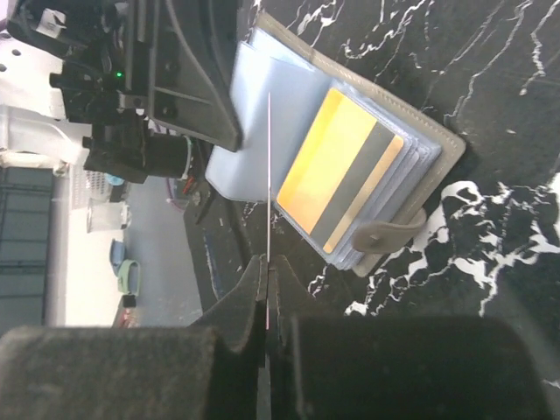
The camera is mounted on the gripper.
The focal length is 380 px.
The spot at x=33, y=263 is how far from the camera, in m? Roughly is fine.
2.23 metres
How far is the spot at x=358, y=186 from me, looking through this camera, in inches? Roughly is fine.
8 inches
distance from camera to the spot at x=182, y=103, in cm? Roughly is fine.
26 centimetres
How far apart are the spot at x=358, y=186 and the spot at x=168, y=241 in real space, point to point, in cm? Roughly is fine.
51 centimetres
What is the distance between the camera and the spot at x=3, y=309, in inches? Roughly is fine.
79 inches
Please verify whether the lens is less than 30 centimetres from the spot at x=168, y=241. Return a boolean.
false
